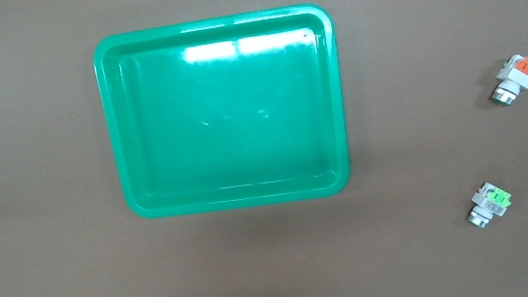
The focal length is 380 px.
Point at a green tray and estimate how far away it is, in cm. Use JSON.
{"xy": [223, 114], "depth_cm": 55.1}
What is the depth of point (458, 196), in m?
0.563
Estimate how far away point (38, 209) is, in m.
0.597
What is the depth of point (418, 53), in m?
0.522
